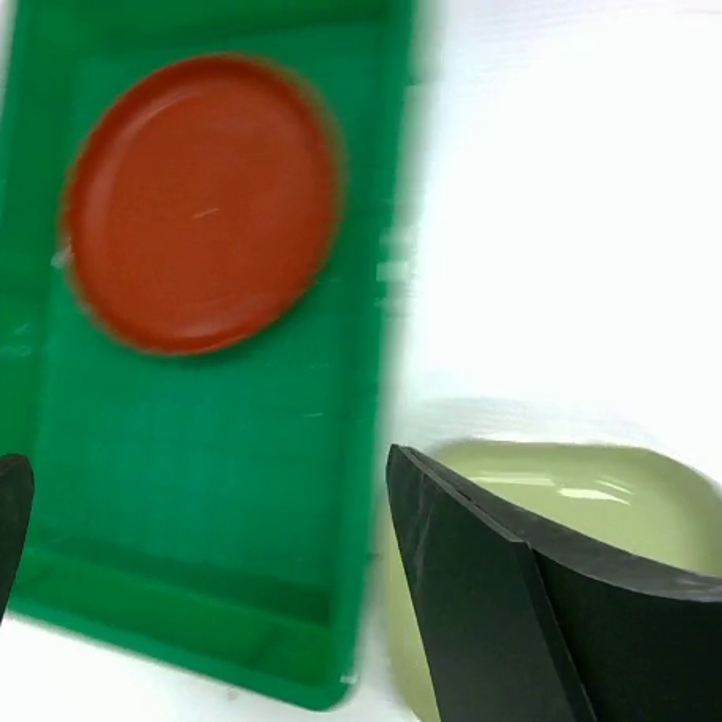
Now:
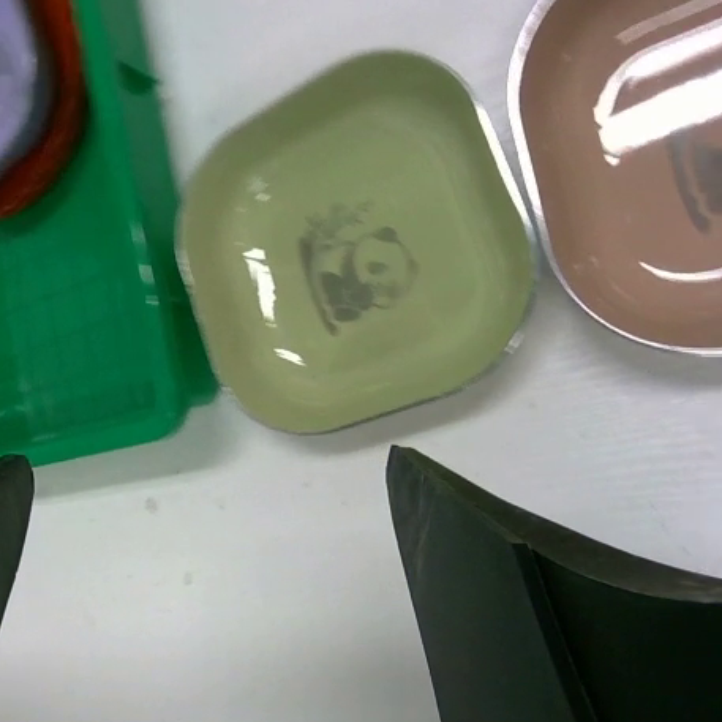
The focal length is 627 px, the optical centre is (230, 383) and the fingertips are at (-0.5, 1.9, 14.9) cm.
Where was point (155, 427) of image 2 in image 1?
[316, 698]
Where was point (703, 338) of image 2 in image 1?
out of view
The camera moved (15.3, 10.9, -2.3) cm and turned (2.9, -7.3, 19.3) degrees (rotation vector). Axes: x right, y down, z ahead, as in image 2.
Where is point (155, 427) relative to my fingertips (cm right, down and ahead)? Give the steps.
Match in image 1: (316, 698)
Lens distortion: small
Corrected for the turn = (316, 698) rotated by (-2.9, 7.3, -19.3) degrees = (514, 688)
Shift in x = 514 - 155 = 359 px
Pixels from centre = 514 - 230 = 284 px
Depth = (focal length * move right - pixels from centre * move ahead) / shift = (627 * 15.3 - 284 * (-2.3)) / 359 = (9593.1 - (-653.2)) / 359 = 10246.3 / 359 = 28.5 cm
Right of the camera = (x - centre x) * depth / focal length = (155 - 230) * 28.5 / 627 = -3.4 cm
Down from the camera = (y - centre y) * depth / focal length = (427 - 383) * 28.5 / 627 = 2.0 cm
Offset = (right, down, depth) - fingertips = (-3.4, 2.0, 28.5) - (-0.5, 1.9, 14.9) = (-2.9, 0.1, 13.6) cm
Would closing now pinch that exact spot? no
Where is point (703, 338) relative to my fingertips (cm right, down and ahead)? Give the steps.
Match in image 1: out of view, so can't triangulate
Depth ≈ 20.2 cm
Right of the camera ≈ 15.5 cm
Down from the camera ≈ -1.5 cm
Offset = (right, down, depth) - fingertips = (15.5, -1.5, 20.2) - (-0.5, 1.9, 14.9) = (16.0, -3.4, 5.3) cm
Would closing now pinch that exact spot? no
